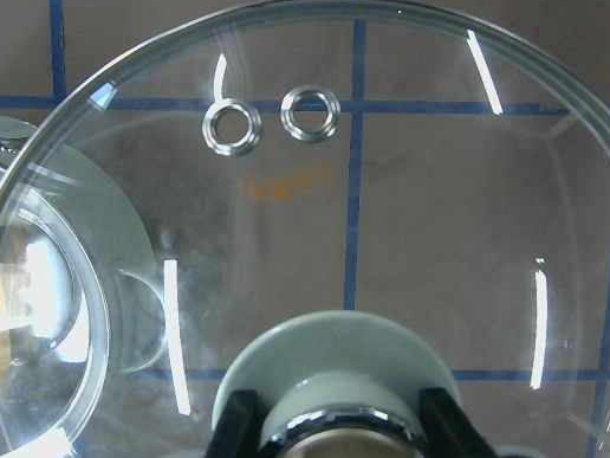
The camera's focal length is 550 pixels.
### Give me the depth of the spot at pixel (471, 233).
44.1 cm

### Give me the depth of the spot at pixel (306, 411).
13.0 cm

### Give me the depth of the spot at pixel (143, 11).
42.7 cm

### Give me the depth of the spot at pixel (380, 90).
43.4 cm

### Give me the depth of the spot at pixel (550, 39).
44.0 cm

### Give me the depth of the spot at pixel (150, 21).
42.9 cm

